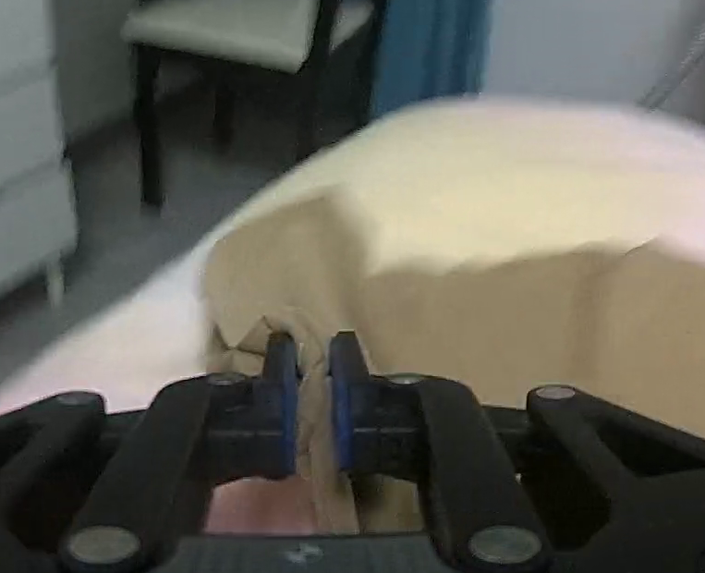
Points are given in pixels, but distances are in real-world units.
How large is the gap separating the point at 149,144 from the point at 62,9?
34.5cm

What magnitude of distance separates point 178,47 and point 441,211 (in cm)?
98.3

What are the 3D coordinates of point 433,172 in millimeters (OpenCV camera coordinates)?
(42, -59, 352)

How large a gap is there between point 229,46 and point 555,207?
3.024 ft

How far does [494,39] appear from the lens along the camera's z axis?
1.520 m

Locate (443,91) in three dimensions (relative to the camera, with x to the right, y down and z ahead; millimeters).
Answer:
(218, -457, 1570)

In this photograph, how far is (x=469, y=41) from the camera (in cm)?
148.4

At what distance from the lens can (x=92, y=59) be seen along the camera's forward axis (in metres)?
1.400

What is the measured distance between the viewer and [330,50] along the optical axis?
1072 mm

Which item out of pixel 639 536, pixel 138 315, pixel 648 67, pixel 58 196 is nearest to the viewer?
pixel 639 536

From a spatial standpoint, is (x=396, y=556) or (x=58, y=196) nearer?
(x=396, y=556)

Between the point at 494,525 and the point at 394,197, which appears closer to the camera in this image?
the point at 494,525

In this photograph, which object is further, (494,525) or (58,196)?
(58,196)

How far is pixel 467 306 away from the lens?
0.221 metres

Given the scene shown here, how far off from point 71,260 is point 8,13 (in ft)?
1.723

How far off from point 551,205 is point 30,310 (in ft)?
3.287

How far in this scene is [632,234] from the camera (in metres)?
0.313

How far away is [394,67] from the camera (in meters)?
1.543

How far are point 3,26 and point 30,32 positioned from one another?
1.96 inches

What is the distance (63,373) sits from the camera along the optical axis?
0.810 feet

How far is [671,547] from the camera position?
0.060 meters

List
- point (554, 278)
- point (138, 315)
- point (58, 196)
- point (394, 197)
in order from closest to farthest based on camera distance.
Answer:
1. point (554, 278)
2. point (138, 315)
3. point (394, 197)
4. point (58, 196)

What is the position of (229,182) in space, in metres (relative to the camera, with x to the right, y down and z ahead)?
(-0.263, -0.221, 1.447)
